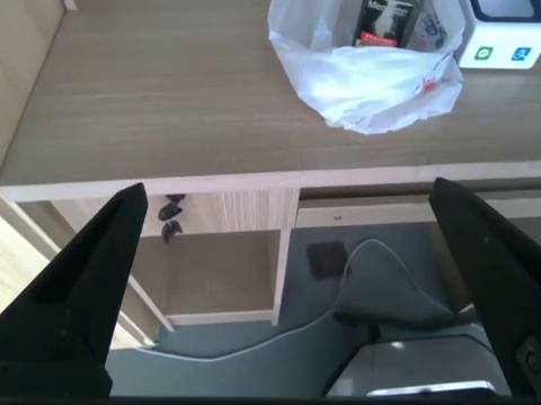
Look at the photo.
estimated depth of point <318, 46> = 45.9cm
closer to camera (point <161, 189> vs point <59, 70>) = point <161, 189>
point <144, 315>/the bag located at <365, 73> closer to camera = the bag located at <365, 73>
point <380, 84> depth from viewpoint = 37.7cm
